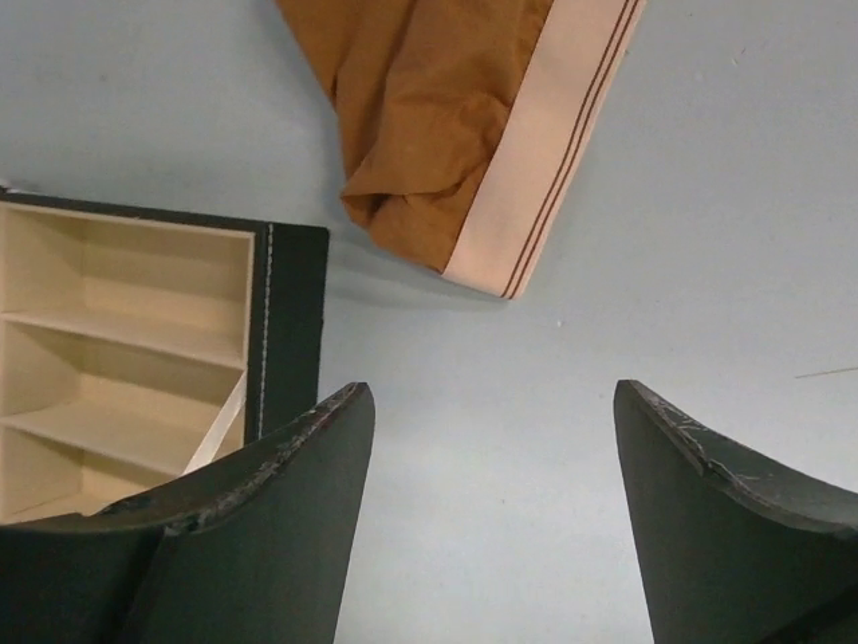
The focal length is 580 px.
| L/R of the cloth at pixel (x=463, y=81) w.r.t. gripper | Left |
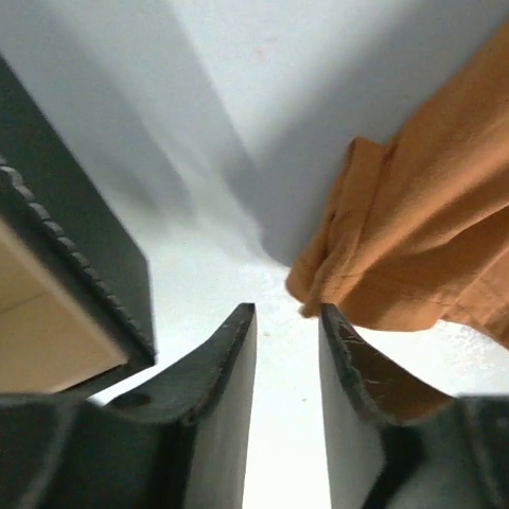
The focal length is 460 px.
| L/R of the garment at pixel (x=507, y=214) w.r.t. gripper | Right |
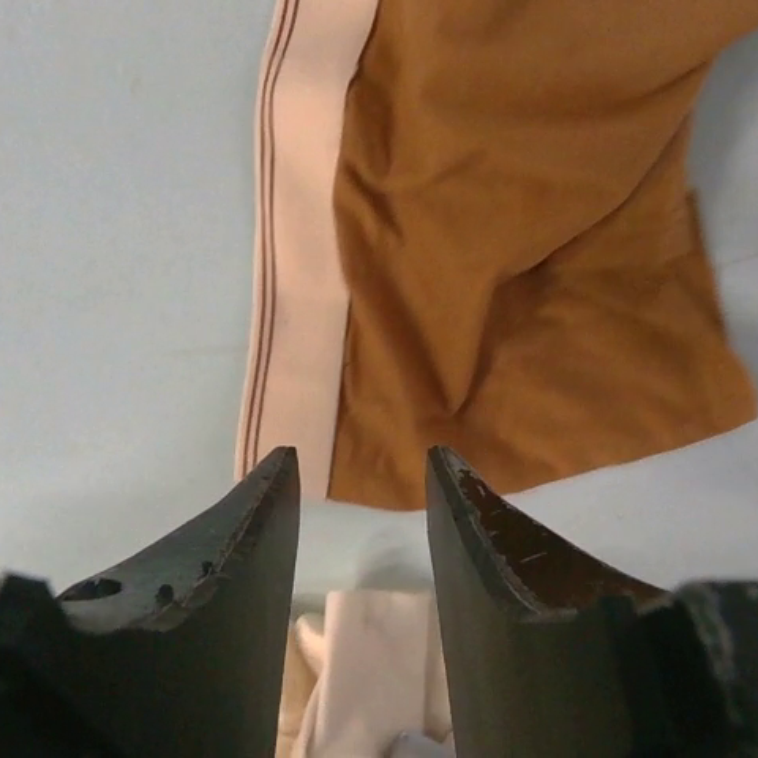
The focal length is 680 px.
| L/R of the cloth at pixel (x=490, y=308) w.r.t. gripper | Right |
